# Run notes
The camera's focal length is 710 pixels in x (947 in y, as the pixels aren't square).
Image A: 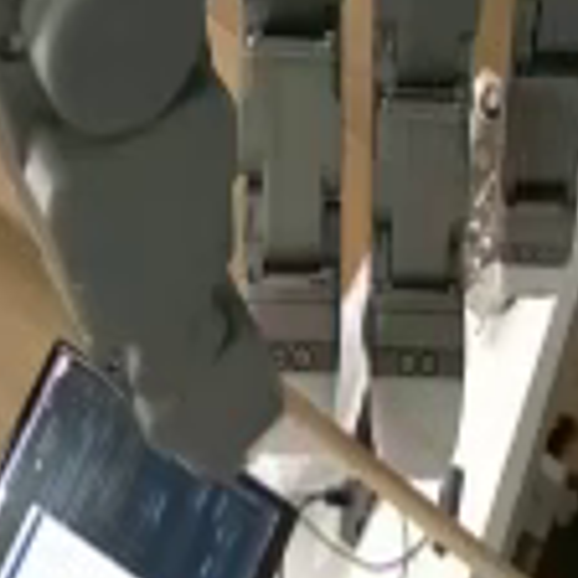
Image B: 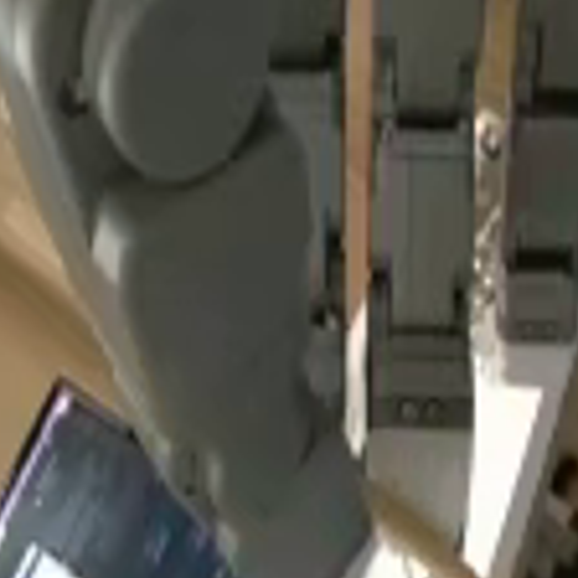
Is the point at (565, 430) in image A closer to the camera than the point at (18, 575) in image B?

No.

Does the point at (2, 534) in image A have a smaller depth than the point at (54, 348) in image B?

Yes.

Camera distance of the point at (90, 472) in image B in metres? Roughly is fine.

0.9

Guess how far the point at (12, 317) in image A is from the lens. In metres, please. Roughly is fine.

2.5

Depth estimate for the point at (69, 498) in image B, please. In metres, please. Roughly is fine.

0.9

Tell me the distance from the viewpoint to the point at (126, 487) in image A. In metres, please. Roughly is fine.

0.8

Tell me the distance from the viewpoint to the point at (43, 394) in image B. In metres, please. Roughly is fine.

2.5

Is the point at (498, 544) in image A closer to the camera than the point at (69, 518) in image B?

Yes.

